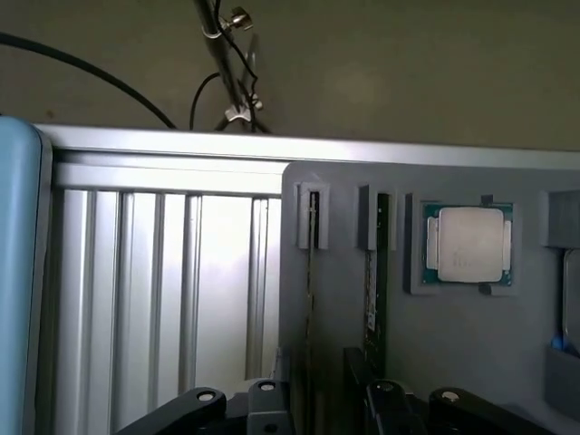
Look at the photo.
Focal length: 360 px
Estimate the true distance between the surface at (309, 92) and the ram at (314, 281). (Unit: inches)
About 38.4 inches

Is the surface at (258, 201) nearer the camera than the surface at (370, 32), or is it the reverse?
The surface at (258, 201)

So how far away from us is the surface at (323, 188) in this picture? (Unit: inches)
About 7.3 inches

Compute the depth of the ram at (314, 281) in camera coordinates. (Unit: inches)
About 8.2 inches

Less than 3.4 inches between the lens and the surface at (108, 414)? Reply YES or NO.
NO

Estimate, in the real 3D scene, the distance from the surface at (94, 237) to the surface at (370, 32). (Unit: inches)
About 44.7 inches

